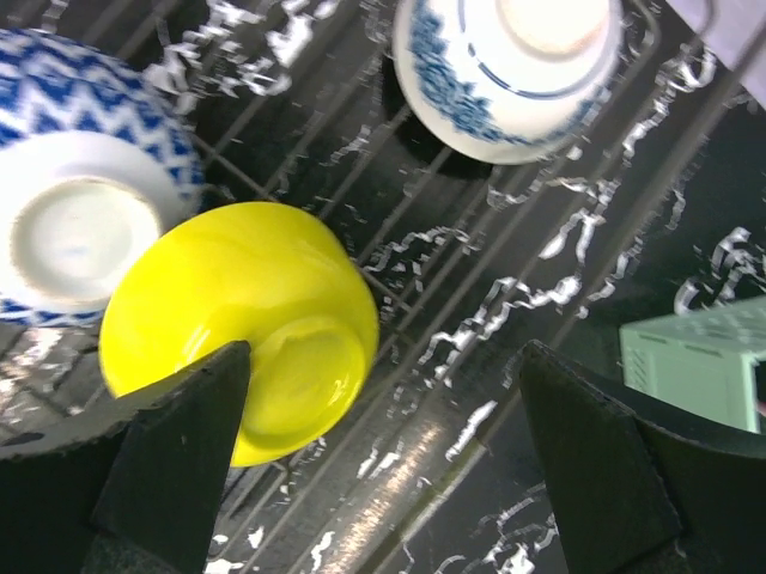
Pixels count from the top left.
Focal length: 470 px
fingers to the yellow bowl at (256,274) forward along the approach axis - 23 mm.
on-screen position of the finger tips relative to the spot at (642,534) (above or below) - Above.
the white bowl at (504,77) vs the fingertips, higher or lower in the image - Higher.
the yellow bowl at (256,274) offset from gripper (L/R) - Left by 41 mm.
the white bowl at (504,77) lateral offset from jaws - Right by 54 mm.
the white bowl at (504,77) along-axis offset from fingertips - 126 mm.
